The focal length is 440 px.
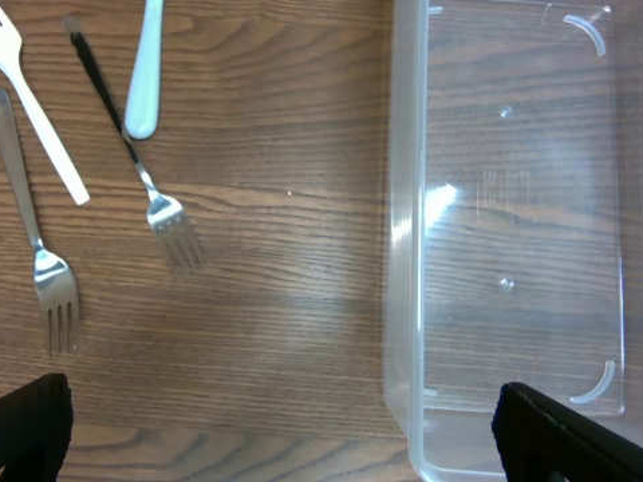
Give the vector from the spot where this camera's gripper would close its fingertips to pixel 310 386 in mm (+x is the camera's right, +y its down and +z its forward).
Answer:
(1, 60, 188)

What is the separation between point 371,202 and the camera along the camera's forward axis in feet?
0.99

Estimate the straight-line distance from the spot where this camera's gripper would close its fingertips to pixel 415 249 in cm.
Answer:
13.0

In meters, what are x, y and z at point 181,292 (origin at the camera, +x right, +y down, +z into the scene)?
(-0.092, 0.034, 0.280)

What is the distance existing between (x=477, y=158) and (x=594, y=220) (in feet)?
0.30

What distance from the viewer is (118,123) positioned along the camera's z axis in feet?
0.93

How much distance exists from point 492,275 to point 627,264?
96 millimetres

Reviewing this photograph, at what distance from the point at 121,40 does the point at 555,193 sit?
0.32 meters

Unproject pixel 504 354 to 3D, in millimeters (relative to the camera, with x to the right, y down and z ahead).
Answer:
(121, 75, 299)

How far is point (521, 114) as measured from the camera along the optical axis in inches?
12.60

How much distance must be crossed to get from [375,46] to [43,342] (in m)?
0.30

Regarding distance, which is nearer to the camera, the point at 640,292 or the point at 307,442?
the point at 307,442

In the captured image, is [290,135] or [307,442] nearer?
[307,442]

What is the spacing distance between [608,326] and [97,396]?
0.34m

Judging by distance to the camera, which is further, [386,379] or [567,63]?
[567,63]

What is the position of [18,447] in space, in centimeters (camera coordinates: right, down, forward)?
(-5.4, 3.7, 7.2)

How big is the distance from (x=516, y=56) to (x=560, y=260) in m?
0.15

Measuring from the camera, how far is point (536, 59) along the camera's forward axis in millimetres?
326

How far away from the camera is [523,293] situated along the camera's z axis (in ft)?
1.00

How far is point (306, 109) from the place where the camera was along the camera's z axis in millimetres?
303

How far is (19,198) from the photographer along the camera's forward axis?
0.896 ft

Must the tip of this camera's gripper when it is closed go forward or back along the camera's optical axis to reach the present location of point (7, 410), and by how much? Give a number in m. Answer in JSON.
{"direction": "back", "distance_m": 0.025}

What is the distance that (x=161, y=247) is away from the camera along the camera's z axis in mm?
282

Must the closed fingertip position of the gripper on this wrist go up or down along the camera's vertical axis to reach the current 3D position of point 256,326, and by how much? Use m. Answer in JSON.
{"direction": "down", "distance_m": 0.022}

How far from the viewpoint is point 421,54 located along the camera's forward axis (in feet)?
0.69
